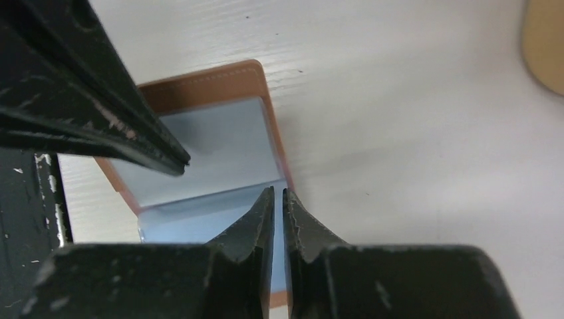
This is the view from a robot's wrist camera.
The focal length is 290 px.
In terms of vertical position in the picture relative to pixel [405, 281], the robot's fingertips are further up.
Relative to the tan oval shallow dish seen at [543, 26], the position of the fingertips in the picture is lower.
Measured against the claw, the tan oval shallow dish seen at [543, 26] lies right.
